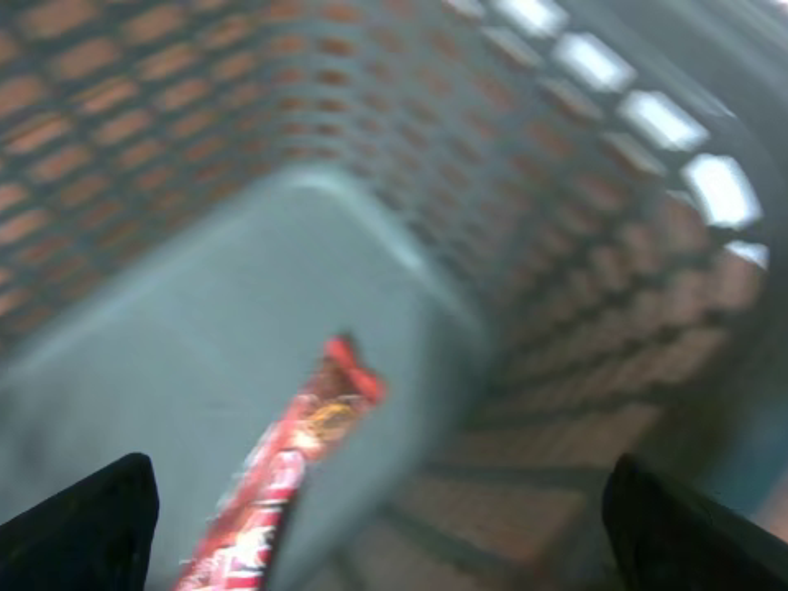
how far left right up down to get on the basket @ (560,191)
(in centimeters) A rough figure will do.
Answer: right 9, then up 0
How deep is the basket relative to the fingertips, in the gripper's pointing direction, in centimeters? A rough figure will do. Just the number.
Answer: 19
